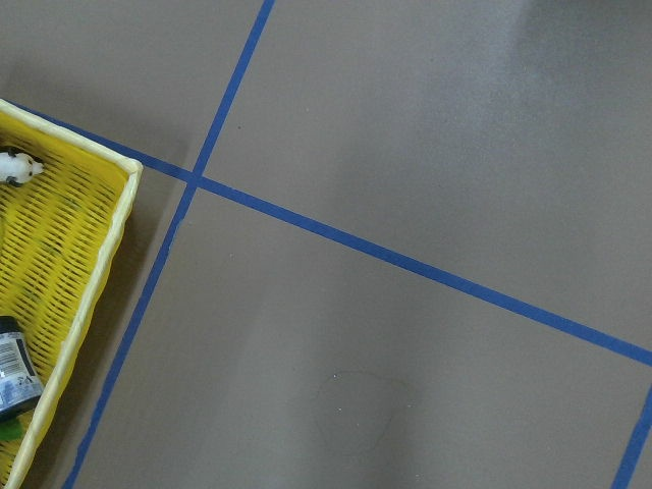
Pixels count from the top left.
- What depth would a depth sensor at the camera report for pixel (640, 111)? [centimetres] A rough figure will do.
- approximately 35 cm
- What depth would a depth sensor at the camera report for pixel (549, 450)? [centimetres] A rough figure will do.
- approximately 34 cm
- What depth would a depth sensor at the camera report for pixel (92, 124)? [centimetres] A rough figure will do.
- approximately 47 cm
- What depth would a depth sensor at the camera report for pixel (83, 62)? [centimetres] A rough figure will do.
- approximately 48 cm
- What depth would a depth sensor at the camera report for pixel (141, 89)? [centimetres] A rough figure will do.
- approximately 46 cm
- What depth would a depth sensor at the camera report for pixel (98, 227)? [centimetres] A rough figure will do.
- approximately 44 cm
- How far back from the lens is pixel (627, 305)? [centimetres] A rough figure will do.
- approximately 34 cm
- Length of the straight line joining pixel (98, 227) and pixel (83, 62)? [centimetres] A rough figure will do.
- approximately 18 cm
